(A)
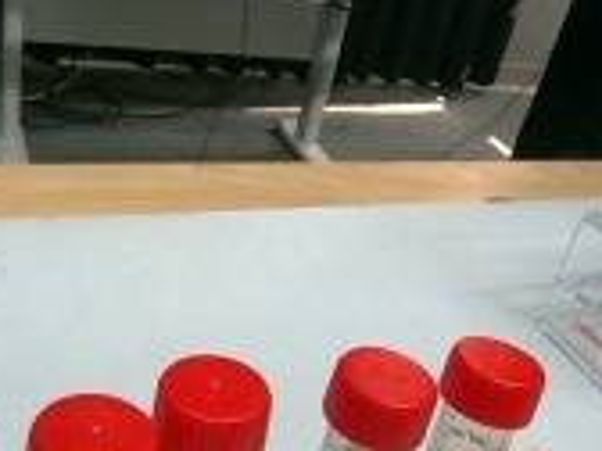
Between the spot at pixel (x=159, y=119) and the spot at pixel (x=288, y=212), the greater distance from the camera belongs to the spot at pixel (x=159, y=119).
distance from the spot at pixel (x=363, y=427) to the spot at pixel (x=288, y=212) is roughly 0.336 m
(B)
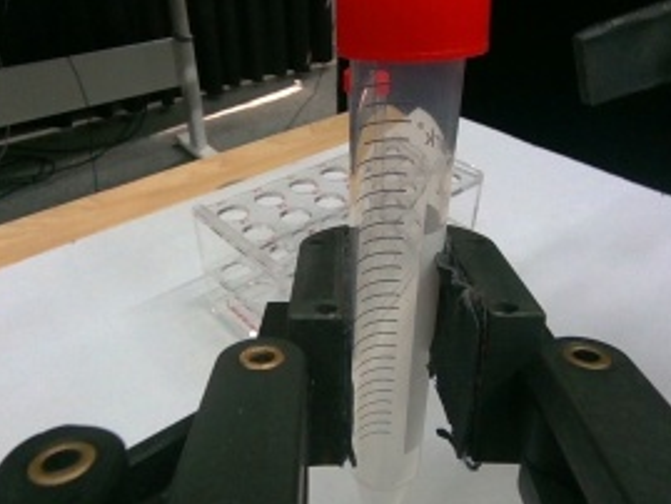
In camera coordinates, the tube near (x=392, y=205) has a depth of 0.075 m.
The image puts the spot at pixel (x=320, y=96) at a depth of 2.392 m.
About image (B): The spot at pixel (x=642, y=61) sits 0.183 m from the camera.
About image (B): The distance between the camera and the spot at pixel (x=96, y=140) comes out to 1.983 m.
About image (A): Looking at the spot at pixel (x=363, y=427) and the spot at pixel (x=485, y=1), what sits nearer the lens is the spot at pixel (x=363, y=427).
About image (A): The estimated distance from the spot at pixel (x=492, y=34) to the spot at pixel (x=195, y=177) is 2.414 m.
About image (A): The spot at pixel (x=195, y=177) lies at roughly 0.534 m from the camera.
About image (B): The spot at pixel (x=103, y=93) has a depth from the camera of 1.651 m.
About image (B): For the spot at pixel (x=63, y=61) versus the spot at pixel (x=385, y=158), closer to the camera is the spot at pixel (x=385, y=158).
